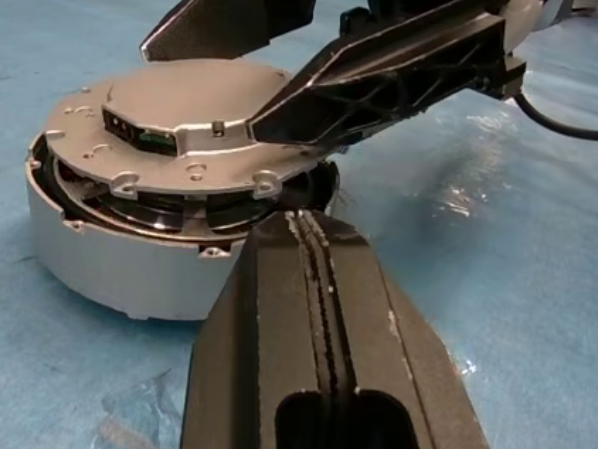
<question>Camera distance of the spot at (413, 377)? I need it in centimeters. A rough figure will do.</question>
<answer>I'd say 7 centimeters.</answer>
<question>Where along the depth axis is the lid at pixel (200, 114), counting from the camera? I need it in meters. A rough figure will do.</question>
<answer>It's roughly 0.15 meters from the lens.</answer>
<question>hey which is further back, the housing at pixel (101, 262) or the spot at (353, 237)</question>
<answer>The housing at pixel (101, 262), by depth.</answer>
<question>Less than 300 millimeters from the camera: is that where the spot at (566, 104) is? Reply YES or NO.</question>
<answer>NO</answer>
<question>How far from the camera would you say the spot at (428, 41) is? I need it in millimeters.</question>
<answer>148 millimeters from the camera.</answer>
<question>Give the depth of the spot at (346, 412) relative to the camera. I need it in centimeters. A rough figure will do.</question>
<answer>Looks like 6 centimeters.</answer>
